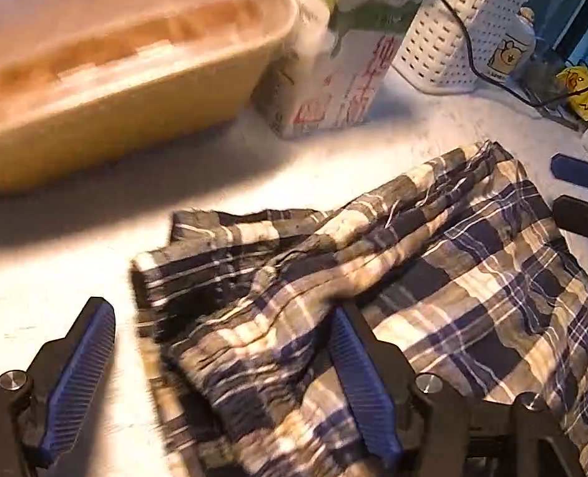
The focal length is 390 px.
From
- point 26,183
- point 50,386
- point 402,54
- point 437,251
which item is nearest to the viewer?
point 50,386

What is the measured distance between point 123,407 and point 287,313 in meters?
0.06

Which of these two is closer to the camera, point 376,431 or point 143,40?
point 376,431

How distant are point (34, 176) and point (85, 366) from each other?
80mm

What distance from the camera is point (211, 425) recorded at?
0.351ft

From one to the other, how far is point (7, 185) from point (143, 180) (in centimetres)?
5.9

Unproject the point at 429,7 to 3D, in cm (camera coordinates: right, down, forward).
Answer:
(11.2, -17.1, 24.4)

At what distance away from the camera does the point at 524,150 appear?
299mm

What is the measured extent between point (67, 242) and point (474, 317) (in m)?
0.16

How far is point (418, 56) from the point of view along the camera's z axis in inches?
10.75

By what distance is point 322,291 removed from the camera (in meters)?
0.12

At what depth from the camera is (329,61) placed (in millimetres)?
168

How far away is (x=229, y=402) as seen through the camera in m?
0.10

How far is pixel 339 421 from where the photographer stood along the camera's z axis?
0.11 m

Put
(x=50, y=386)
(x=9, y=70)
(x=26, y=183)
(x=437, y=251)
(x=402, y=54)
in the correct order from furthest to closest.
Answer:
(x=402, y=54)
(x=437, y=251)
(x=26, y=183)
(x=9, y=70)
(x=50, y=386)

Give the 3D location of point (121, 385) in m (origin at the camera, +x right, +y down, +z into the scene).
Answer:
(-0.053, 0.049, 0.109)

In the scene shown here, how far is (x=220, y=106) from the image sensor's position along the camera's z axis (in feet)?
0.50

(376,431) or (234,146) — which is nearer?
(376,431)

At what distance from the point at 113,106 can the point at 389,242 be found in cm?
10.5

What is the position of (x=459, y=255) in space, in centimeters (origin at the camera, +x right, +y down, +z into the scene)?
(7.3, 0.9, 15.8)

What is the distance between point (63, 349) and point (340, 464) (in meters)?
0.09

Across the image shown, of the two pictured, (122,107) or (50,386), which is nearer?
(50,386)

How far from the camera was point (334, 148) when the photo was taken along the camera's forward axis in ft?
0.68
